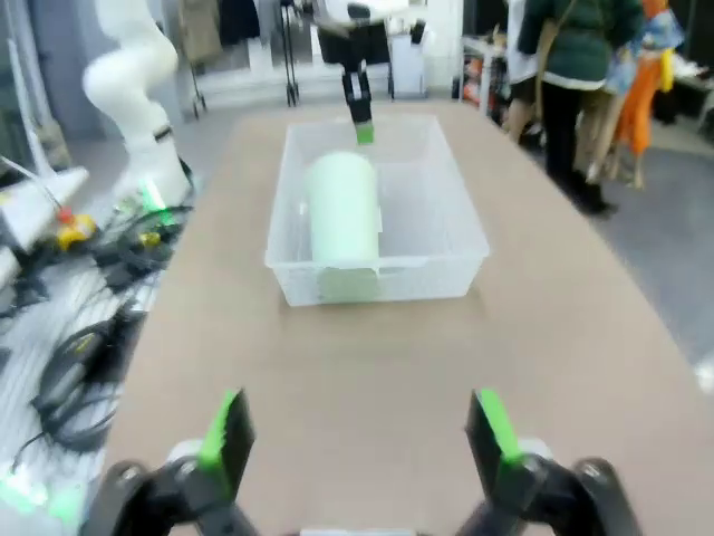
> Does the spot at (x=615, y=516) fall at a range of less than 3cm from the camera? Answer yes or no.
No.
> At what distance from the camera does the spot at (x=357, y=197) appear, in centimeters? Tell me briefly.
The depth is 43.2cm.
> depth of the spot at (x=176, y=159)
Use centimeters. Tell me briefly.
The depth is 84.4cm.
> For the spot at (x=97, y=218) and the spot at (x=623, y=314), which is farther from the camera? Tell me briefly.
I'd go with the spot at (x=97, y=218).
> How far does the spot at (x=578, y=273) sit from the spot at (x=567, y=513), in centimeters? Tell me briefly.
roughly 43.7cm
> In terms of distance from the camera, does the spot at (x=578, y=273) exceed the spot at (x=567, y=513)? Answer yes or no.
Yes.
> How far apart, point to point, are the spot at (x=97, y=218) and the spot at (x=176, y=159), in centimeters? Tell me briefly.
Estimated: 27.2cm.
